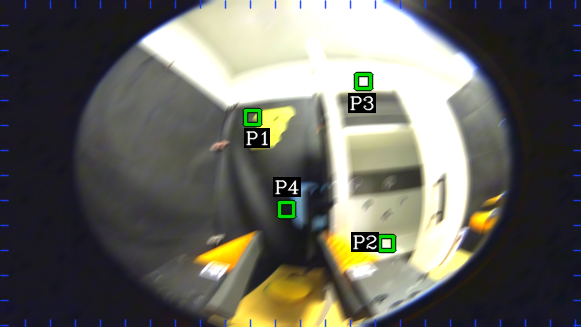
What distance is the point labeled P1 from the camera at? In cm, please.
105.7 cm, roughly.
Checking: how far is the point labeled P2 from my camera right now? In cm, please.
Roughly 39.3 cm from the viewpoint.
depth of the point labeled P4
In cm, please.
Somewhere near 88.3 cm.
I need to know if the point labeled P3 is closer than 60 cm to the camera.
Yes
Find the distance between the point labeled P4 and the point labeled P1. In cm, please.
I get 81.3 cm.
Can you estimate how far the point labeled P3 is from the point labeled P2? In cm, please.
It comes to 69.4 cm.
